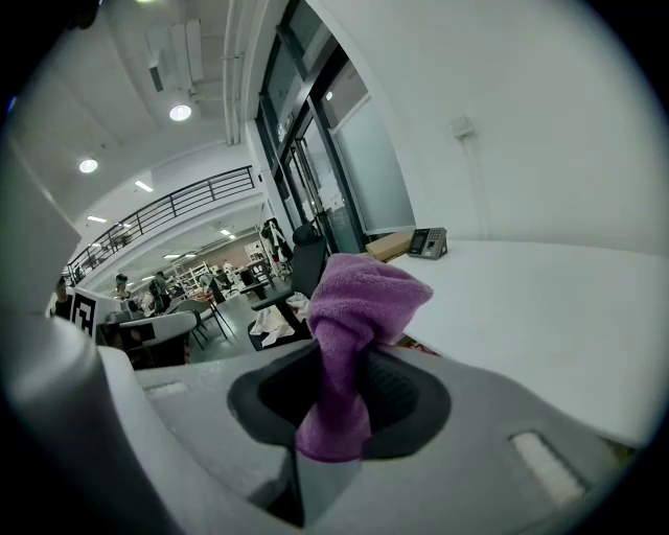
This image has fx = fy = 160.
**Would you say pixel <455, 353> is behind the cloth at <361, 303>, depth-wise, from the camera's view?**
Yes

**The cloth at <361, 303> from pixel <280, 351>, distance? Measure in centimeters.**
5.3 cm

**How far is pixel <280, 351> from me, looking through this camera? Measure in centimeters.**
7.9 cm

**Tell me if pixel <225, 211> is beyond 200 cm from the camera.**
Yes

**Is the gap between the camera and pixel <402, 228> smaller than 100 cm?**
No

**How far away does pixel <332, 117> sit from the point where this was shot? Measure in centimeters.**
142.6 cm

